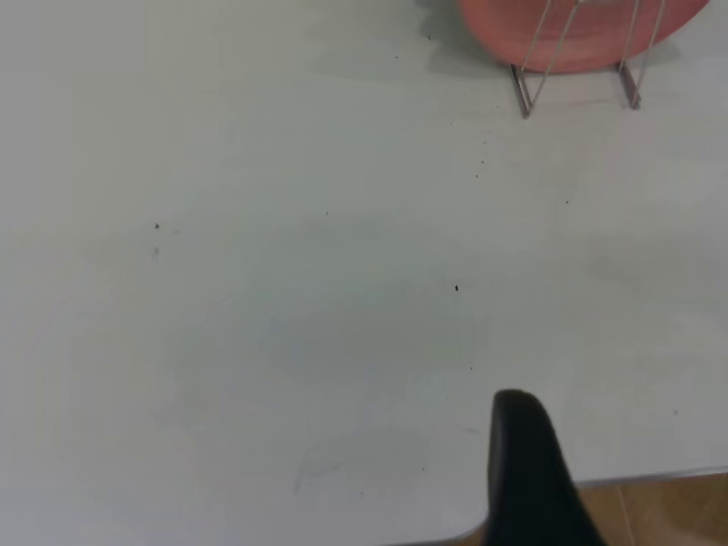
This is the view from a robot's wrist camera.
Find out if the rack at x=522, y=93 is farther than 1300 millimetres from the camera No
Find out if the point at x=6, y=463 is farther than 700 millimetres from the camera No
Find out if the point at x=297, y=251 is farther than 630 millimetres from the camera No
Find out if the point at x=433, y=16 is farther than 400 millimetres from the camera Yes
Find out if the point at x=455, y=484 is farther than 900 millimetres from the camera No
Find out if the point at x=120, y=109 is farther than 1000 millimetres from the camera No
